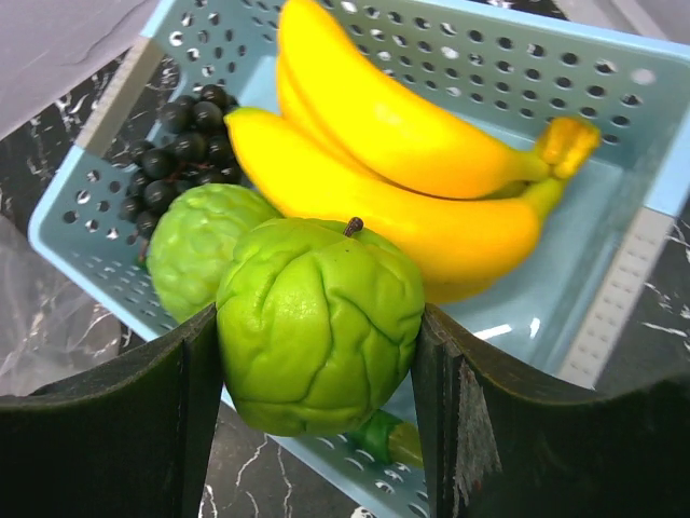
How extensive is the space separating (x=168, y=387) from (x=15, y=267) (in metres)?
0.380

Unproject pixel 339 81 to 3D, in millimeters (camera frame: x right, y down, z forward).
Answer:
(-3, -74, 173)

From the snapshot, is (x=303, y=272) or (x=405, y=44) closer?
(x=303, y=272)

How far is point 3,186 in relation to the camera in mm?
404

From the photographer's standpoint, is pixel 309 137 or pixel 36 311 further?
pixel 36 311

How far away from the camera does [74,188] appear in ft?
0.841

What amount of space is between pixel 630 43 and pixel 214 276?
0.187 meters

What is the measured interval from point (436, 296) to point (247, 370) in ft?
0.334

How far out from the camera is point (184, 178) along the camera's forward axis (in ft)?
0.845

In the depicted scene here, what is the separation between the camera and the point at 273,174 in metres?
0.184

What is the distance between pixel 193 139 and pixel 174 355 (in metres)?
0.188

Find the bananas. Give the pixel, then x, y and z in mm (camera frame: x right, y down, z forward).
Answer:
(399,141), at (21, -46, 163)

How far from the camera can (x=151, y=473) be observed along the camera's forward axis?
3.12 inches

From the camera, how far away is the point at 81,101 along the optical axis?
0.397 meters

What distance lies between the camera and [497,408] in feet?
0.237

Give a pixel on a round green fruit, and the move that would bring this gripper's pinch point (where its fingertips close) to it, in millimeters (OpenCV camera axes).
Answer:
(325, 303), offset (3, -6, -39)

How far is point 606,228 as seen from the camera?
0.202 meters

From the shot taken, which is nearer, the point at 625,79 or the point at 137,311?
the point at 625,79

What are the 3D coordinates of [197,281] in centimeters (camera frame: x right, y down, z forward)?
(-5.8, 0.7, 16.7)
